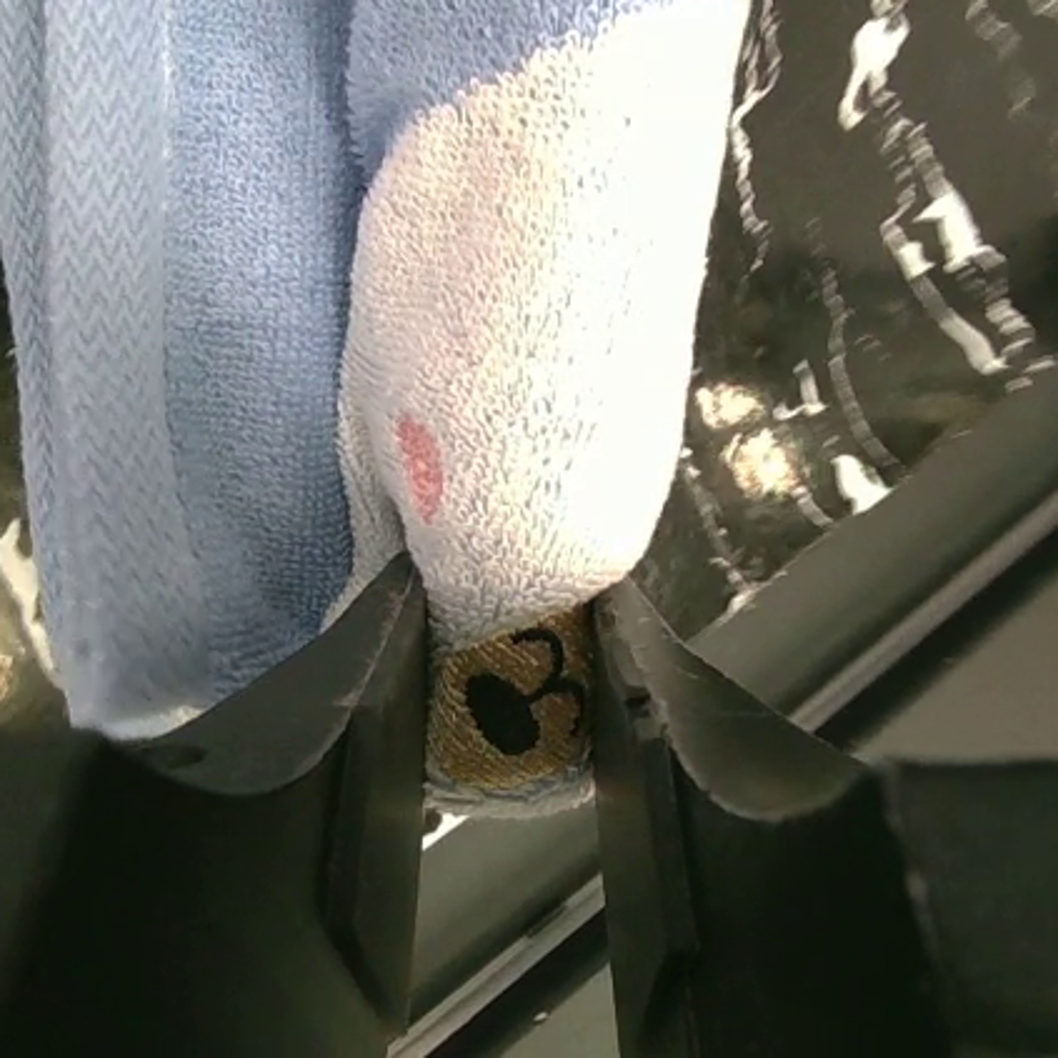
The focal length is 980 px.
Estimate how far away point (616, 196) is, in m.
0.12
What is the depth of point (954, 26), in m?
0.20
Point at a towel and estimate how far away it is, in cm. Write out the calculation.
Position in the image: (358, 131)
Edge pixels: (13, 335), (691, 335)
Apparent size = 691 - 13 = 678 px
Real size ≈ 9.2 cm
Depth = focal length * real size / apparent size = 980 * 9.2 / 678 = 13.3 cm
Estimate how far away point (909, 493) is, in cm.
20.6
